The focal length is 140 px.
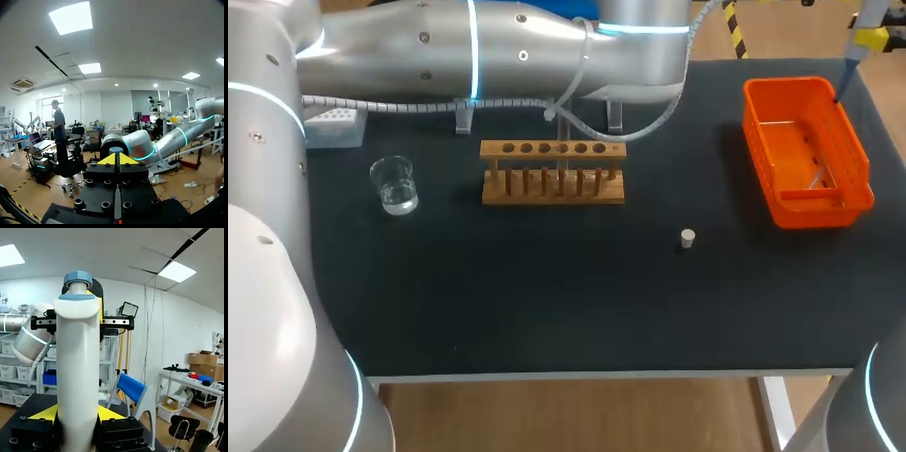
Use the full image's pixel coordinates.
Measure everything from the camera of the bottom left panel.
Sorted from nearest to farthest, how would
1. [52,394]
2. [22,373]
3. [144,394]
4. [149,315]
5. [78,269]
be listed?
[144,394]
[22,373]
[52,394]
[78,269]
[149,315]

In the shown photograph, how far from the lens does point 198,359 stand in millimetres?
2952

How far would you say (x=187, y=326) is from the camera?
3.374 metres

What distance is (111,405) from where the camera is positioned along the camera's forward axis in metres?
0.892

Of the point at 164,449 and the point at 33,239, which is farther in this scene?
the point at 33,239

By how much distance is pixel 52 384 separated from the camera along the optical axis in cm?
195.8

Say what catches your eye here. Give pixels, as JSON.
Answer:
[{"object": "pipette", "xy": [77, 399]}]

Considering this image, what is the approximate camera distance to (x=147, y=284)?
302.3cm

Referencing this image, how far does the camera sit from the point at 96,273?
8.819ft

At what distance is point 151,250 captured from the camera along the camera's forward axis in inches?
72.75

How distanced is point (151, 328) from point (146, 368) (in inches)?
33.93

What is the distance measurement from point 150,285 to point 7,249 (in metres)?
2.911

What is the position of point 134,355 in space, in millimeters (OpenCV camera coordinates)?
(475, 318, 2932)

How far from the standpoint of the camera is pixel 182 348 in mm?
3285

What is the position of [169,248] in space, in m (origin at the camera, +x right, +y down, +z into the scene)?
(0.962, -1.366, 1.722)

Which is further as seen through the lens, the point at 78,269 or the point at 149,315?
the point at 149,315

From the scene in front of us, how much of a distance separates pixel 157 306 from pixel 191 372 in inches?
64.15

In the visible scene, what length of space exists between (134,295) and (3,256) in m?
2.674
